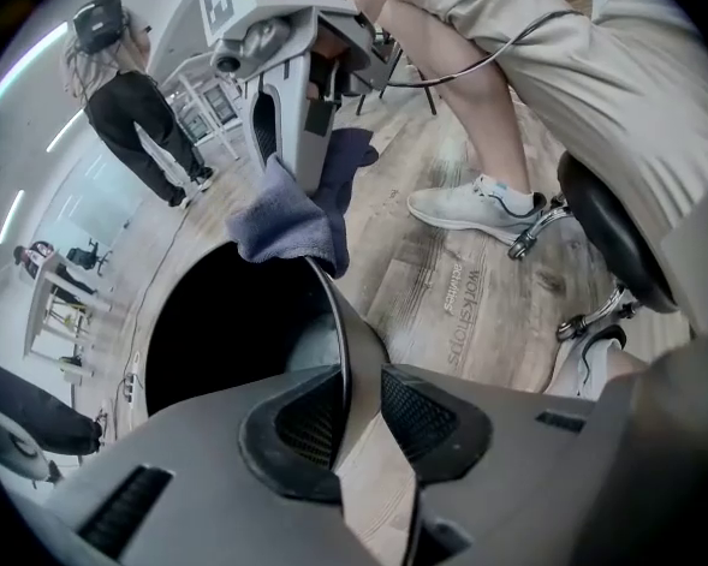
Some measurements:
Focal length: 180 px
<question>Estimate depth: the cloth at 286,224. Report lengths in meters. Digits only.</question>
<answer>0.124</answer>
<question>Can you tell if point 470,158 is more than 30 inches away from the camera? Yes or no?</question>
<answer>No.</answer>
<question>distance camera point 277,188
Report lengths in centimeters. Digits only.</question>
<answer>10.9</answer>
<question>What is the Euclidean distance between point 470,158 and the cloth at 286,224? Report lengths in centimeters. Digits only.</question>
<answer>68.8</answer>
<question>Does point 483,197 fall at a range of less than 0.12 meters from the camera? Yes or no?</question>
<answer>No.</answer>
